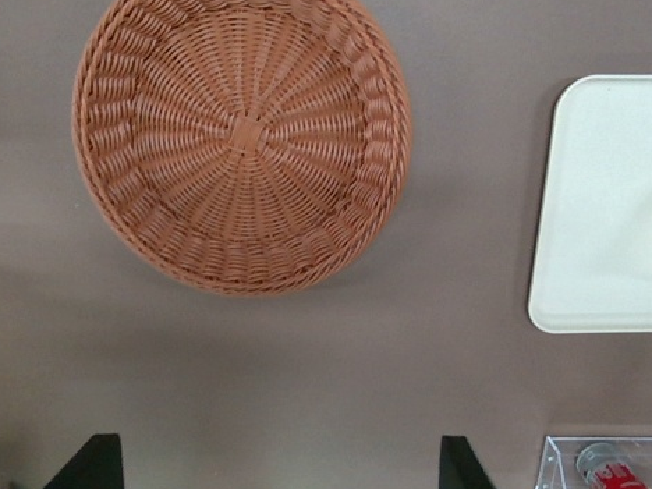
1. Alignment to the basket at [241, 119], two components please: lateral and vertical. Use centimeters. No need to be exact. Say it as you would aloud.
left: six centimetres, up: thirteen centimetres
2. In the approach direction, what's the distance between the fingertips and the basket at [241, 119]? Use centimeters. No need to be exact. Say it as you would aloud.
thirty-six centimetres
